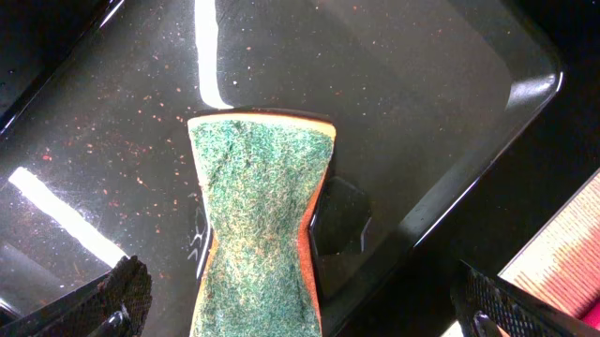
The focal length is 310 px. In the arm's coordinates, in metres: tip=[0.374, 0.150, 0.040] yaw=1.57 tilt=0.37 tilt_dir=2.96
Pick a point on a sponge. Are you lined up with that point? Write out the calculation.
Sponge: pixel (245, 293)
Where the gripper would land: (293, 245)
Offset right in the picture ≈ -0.019 m
Offset up in the picture ≈ -0.017 m
Picture right, in the arm's axes = (cos(yaw), sin(yaw)) = (cos(1.57), sin(1.57)) = (0.001, 1.000)
Picture up, in the arm's axes = (-sin(yaw), cos(yaw)) = (-1.000, 0.001)
Move = offset right × picture right + offset up × picture up = -0.019 × (0.001, 1.000) + (-0.017) × (-1.000, 0.001) = (0.017, -0.019) m
New position = tip + move = (0.374, 0.150) + (0.017, -0.019) = (0.391, 0.131) m
Distance to move = √(0.017² + (-0.019)²) = 0.025 m
Lined up (within 0.02 m)? 0.025 ≥ 0.02, so no
